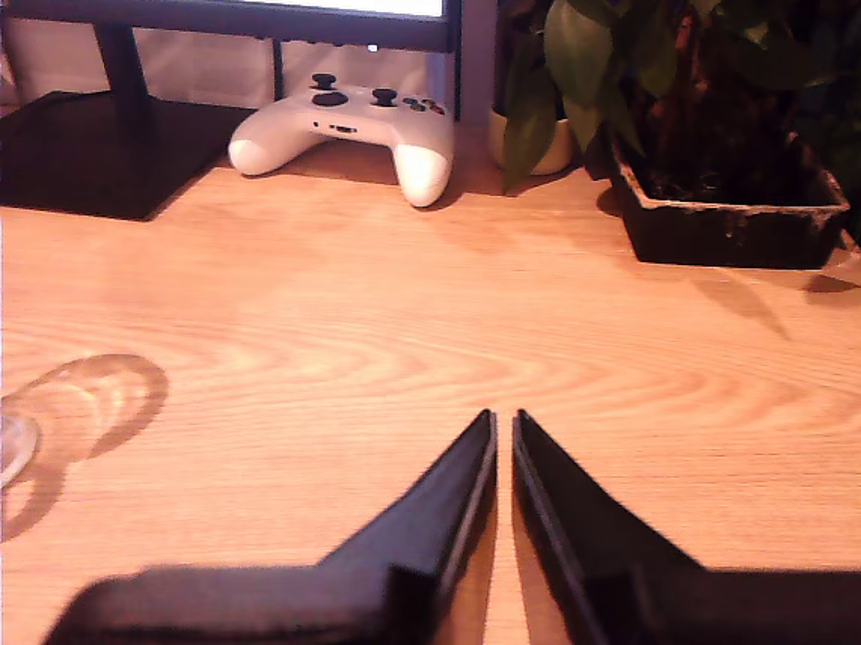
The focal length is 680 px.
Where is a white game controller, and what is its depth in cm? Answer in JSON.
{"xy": [413, 125], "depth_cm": 45.7}
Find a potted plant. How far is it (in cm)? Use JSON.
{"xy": [739, 56], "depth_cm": 36.4}
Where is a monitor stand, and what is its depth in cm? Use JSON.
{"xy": [112, 154], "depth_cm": 49.0}
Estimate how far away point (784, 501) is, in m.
0.268
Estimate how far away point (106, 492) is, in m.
0.259
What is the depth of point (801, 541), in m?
0.253
